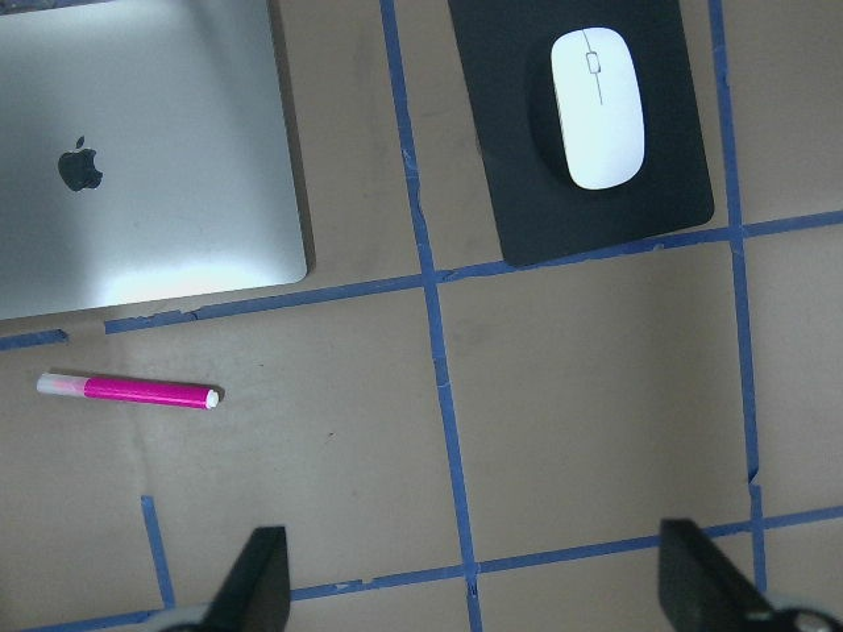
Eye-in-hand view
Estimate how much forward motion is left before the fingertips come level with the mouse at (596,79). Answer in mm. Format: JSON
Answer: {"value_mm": 288}
